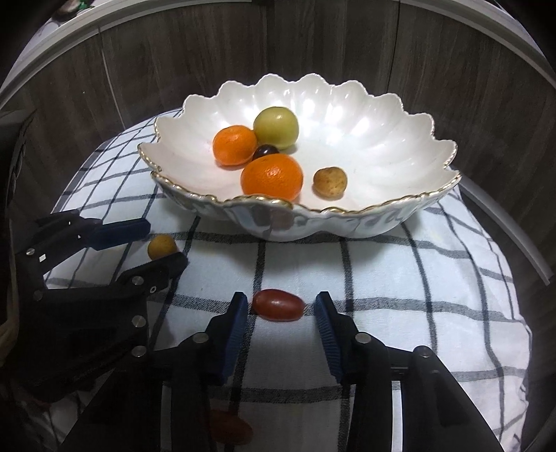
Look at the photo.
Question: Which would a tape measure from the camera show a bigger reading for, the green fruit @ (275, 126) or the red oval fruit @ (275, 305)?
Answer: the green fruit

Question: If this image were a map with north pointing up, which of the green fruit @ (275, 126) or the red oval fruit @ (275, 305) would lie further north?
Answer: the green fruit

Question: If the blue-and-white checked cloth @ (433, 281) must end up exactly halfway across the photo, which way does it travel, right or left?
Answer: left

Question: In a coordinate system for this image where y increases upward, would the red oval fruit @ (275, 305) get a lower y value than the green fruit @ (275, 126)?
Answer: yes

